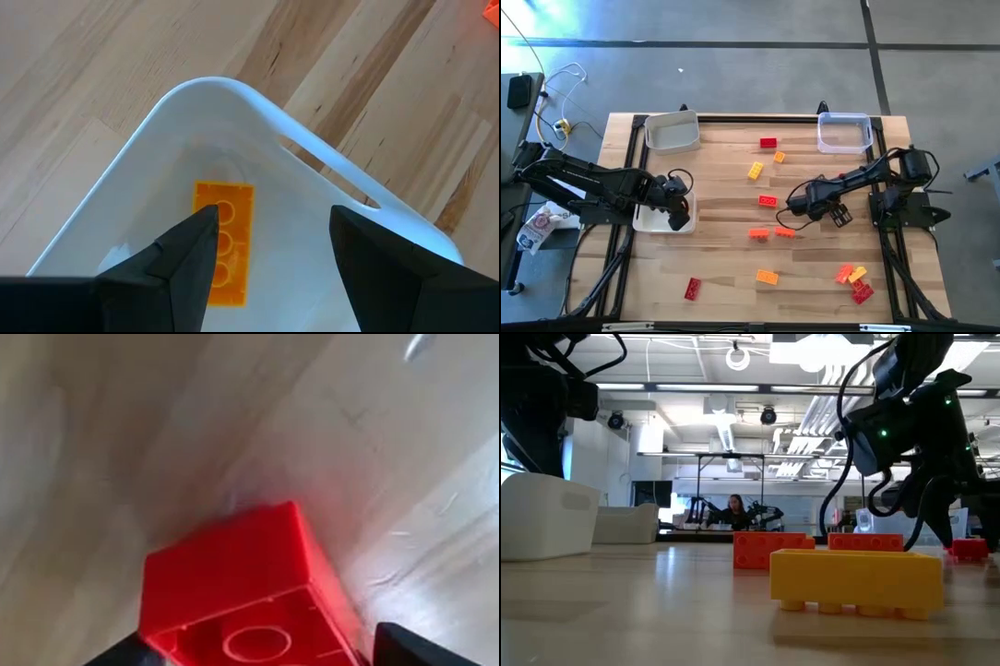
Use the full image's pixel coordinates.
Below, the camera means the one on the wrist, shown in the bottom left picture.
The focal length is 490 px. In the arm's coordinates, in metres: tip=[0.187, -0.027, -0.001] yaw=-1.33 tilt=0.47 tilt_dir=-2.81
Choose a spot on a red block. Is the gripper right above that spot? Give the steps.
Red block: pixel (256, 642)
Going straight down, the gripper lands at: (276, 643)
Gap right in the picture ≈ -0.005 m
Gap up in the picture ≈ 0.012 m
Picture right, in the arm's axes = (cos(yaw), sin(yaw)) = (cos(-1.33), sin(-1.33)) = (0.238, -0.971)
Picture up, in the arm's axes = (-sin(yaw), cos(yaw)) = (0.971, 0.238)
Move = gap right × picture right + gap up × picture up = -0.005 × (0.238, -0.971) + 0.012 × (0.971, 0.238) = (0.010, 0.008) m
New position = tip + move = (0.187, -0.027) + (0.010, 0.008) = (0.197, -0.019) m
Length of the move = √(0.010² + 0.008²) = 0.013 m
Lined up (within 0.02 m)? 0.013 < 0.02, so yes
